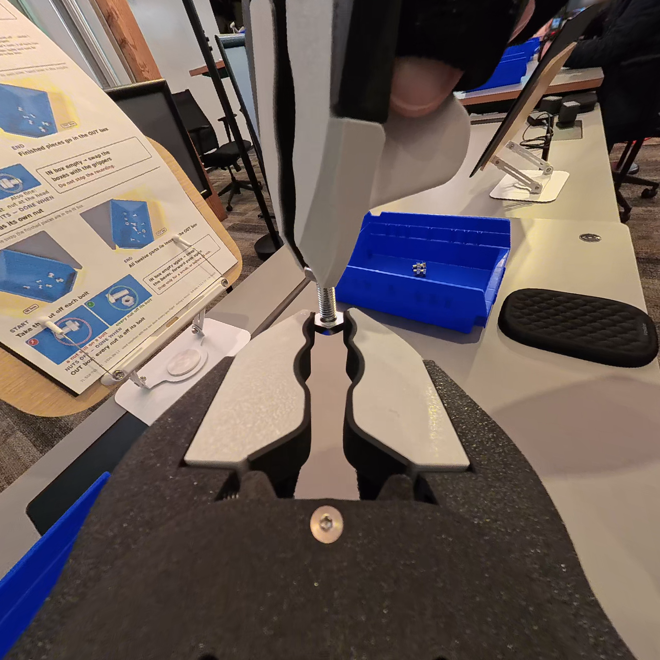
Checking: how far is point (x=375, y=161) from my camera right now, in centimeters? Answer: 7.4 cm.
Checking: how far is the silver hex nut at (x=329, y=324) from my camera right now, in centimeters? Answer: 12.8 cm.
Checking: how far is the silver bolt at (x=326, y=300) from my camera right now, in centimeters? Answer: 12.2 cm.
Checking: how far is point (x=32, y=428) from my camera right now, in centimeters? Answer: 146.3 cm.
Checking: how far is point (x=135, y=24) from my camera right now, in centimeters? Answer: 205.4 cm.
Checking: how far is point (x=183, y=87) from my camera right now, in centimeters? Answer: 404.9 cm.
